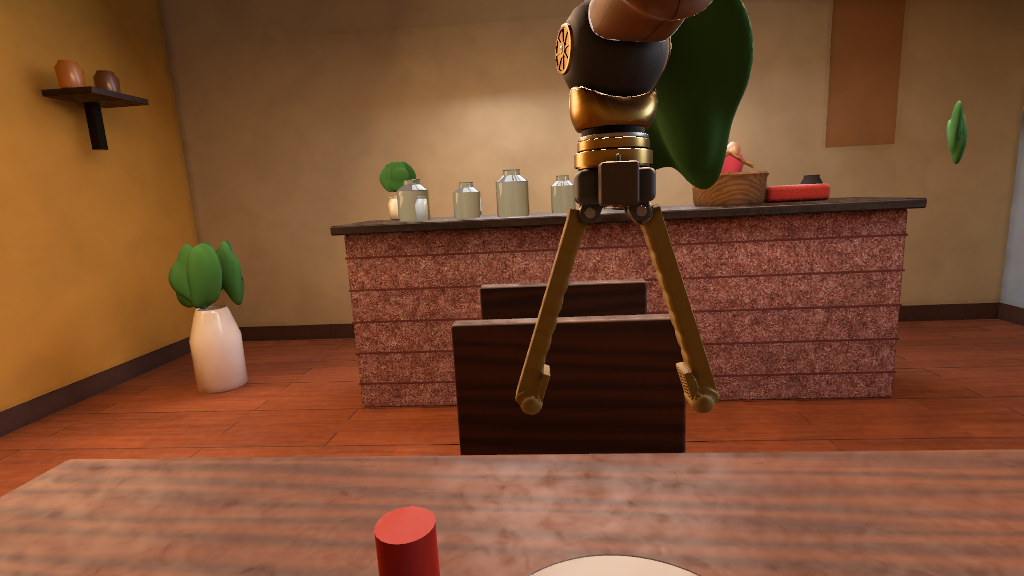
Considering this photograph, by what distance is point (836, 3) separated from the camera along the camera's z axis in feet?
12.407

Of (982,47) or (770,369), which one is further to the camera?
(982,47)

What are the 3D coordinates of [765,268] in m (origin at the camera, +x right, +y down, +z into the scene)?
(1.309, -0.101, 2.663)

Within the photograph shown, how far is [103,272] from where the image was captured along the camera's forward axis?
3541mm

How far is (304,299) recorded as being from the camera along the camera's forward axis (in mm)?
4514

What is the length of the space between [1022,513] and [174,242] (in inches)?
195.83

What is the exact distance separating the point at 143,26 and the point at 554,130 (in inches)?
128.85

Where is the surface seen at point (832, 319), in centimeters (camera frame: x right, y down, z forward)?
(166.9, 16.4, 268.5)

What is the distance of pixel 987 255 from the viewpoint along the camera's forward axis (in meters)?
4.034

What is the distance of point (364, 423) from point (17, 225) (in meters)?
2.348

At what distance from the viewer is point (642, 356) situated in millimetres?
960

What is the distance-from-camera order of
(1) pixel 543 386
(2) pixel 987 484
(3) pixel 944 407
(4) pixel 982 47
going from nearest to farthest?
1. (1) pixel 543 386
2. (2) pixel 987 484
3. (3) pixel 944 407
4. (4) pixel 982 47

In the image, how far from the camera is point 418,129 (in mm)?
4180

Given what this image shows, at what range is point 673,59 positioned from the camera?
1.636 ft

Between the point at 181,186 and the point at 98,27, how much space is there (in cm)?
121.6

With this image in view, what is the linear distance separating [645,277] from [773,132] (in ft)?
7.089

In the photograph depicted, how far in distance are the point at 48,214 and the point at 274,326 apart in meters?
1.770

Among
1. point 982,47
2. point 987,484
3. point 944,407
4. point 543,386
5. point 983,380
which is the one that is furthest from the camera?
point 982,47

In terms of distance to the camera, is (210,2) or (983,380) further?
(210,2)

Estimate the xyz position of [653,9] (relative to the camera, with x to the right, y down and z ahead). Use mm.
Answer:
(97, -190, 352)

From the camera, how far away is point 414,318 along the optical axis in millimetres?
2851

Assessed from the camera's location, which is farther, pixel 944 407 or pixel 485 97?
pixel 485 97

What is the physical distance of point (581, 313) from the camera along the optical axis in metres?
1.361
